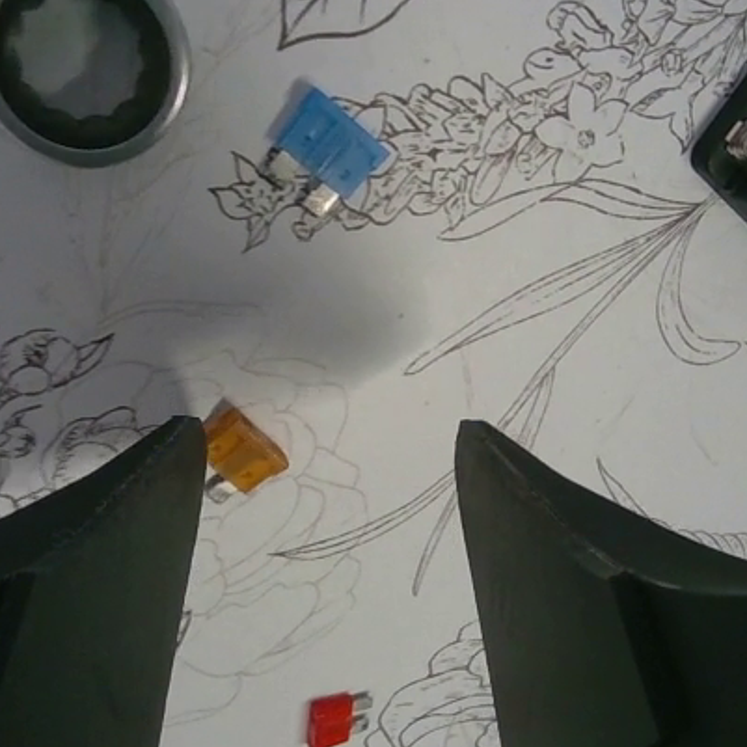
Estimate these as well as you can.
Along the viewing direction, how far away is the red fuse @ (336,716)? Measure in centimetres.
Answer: 21.4
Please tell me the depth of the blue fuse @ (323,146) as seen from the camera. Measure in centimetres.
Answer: 13.6
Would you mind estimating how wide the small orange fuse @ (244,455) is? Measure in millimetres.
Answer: 14
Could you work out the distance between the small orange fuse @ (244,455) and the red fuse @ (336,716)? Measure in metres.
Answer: 0.103
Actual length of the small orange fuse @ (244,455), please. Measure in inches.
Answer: 0.8
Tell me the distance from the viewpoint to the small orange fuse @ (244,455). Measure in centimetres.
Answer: 16.0
